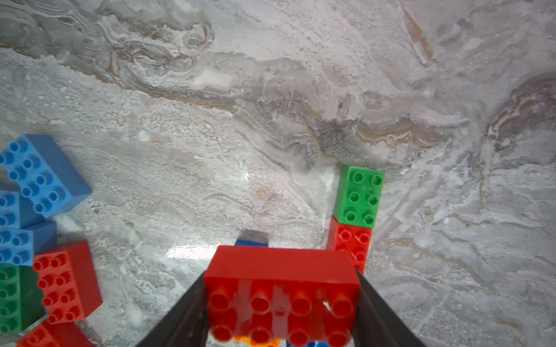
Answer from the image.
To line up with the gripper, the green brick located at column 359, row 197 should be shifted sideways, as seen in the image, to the left.
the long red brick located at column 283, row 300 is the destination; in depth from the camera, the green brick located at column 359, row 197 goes closer
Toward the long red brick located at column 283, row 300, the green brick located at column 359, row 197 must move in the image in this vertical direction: down.
